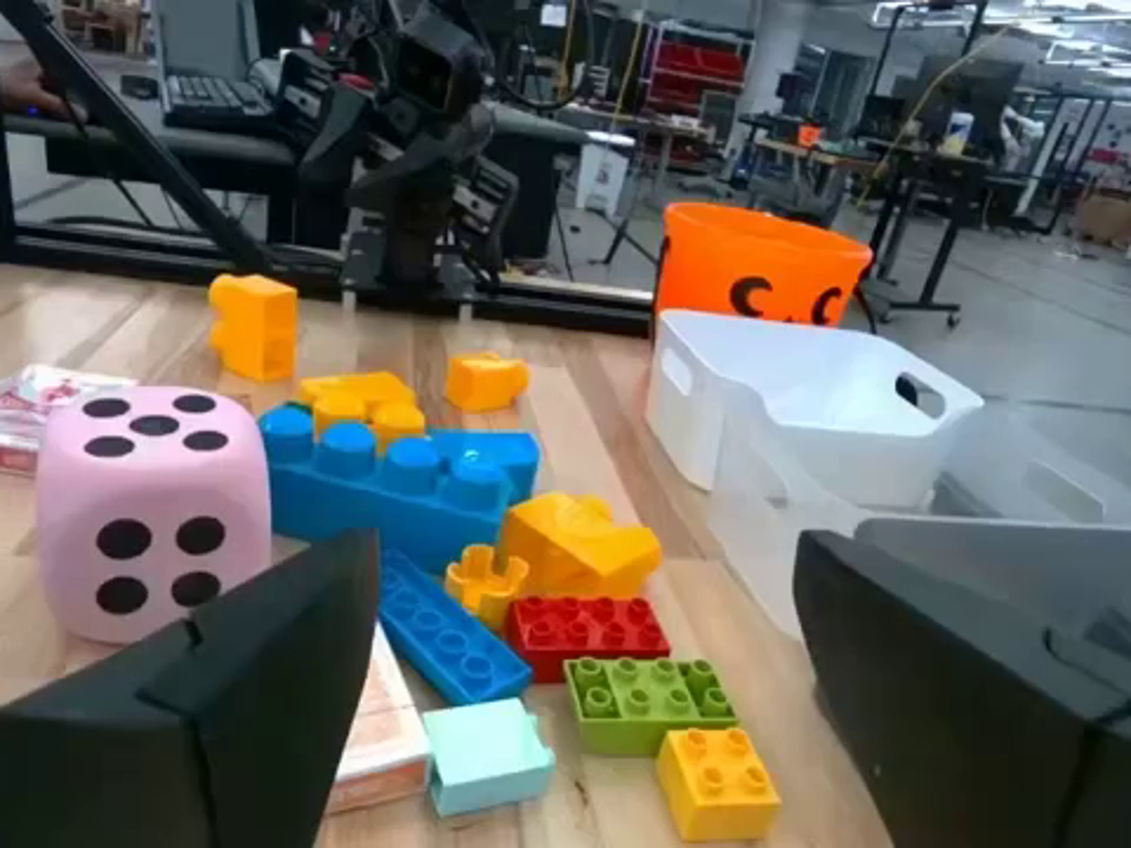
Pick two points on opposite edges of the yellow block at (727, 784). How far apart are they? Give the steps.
Real size ≈ 3.8 cm
Edge pixels: (660, 784), (771, 784)
Size in pixels = 771 − 660 = 111 px
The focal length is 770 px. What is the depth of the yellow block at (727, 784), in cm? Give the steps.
Depth = focal length × real size / size in pixels = 770 × 3.8 / 111 = 26.4 cm
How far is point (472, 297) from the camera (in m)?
0.722
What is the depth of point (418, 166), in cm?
50.0
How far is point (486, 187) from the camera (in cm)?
53.0
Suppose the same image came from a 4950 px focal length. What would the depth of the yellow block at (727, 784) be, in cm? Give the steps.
Depth = focal length × real size / size in pixels = 4950 × 3.8 / 111 = 169.5 cm
